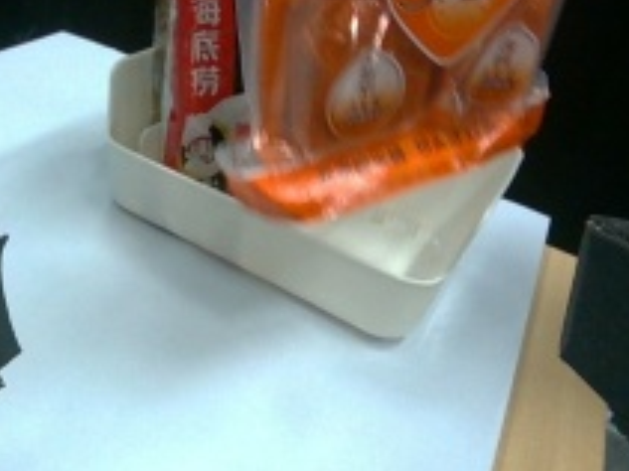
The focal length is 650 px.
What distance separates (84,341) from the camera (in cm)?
31.7

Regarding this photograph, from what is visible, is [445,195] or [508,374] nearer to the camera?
[508,374]

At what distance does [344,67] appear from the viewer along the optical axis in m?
0.25

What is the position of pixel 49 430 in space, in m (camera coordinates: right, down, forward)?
(-0.116, 0.085, 0.270)

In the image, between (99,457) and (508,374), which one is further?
(508,374)

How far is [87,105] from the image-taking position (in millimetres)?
522

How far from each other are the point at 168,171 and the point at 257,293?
0.09m

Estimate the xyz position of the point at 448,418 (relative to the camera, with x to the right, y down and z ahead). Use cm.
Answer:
(6.6, 9.3, 34.4)

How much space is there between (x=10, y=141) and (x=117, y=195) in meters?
0.12

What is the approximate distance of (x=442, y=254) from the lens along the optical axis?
43.6cm

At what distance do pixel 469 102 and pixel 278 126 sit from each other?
0.253 ft

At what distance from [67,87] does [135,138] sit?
174mm

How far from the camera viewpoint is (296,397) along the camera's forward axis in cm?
32.7

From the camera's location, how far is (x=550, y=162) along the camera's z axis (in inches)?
38.81

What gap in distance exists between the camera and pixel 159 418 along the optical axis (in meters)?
0.29

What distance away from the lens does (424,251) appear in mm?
457

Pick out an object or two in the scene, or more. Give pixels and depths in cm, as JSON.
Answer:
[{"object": "hanging bag", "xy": [400, 10], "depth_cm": 24.4}, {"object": "red packet", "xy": [195, 43], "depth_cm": 35.2}, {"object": "tray", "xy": [305, 266], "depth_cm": 36.3}]

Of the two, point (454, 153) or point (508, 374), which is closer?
point (454, 153)
